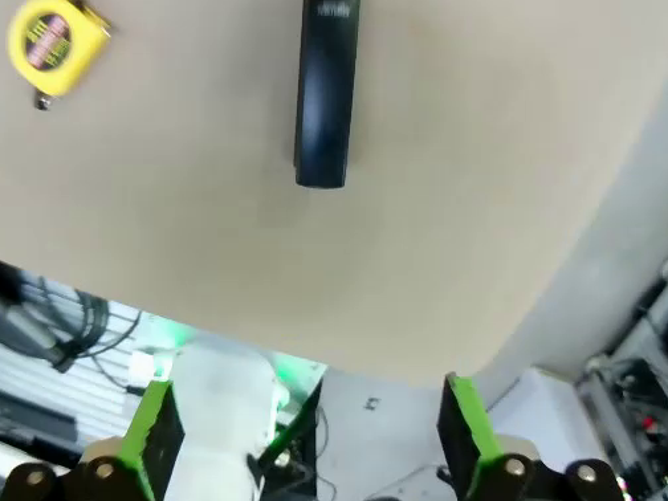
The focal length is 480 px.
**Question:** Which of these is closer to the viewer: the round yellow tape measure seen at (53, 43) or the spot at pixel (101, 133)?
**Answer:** For the round yellow tape measure seen at (53, 43) versus the spot at pixel (101, 133), closer to the camera is the round yellow tape measure seen at (53, 43).

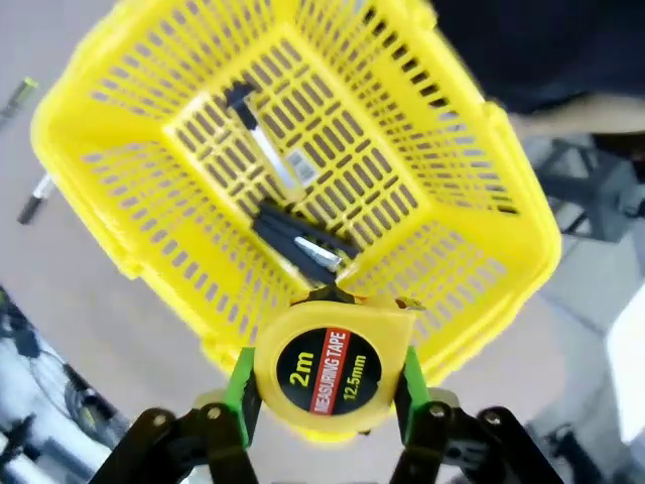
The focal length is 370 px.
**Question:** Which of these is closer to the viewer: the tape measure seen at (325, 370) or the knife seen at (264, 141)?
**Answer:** For the tape measure seen at (325, 370) versus the knife seen at (264, 141), closer to the camera is the tape measure.

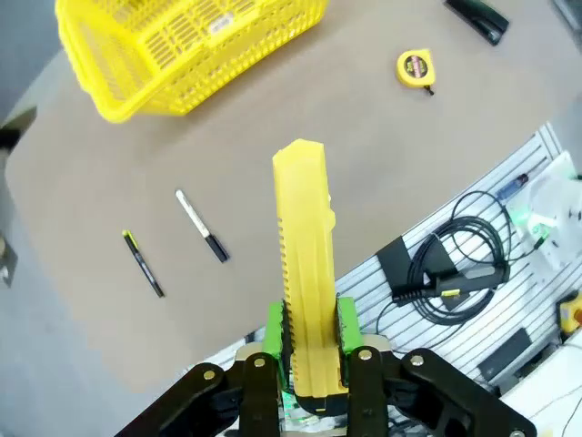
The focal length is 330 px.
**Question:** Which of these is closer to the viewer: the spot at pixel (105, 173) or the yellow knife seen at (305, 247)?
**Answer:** For the spot at pixel (105, 173) versus the yellow knife seen at (305, 247), closer to the camera is the yellow knife seen at (305, 247).

